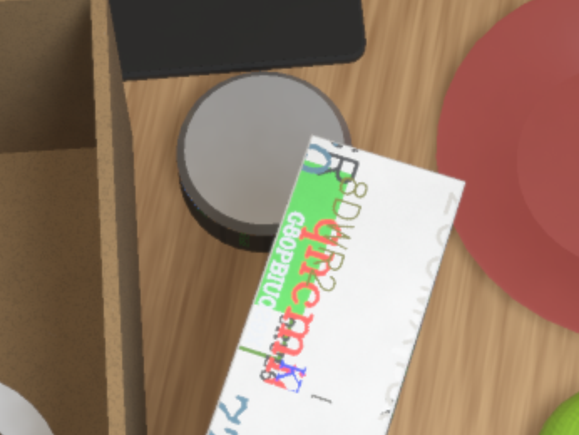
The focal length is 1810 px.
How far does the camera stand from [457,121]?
896 mm

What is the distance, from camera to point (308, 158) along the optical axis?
0.689 m

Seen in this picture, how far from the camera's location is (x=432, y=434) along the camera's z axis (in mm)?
859

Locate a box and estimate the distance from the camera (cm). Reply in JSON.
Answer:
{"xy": [310, 399], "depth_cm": 65.7}

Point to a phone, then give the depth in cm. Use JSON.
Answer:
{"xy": [235, 9], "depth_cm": 92.4}

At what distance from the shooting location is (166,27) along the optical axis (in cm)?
92.0

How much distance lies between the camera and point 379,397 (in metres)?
0.658
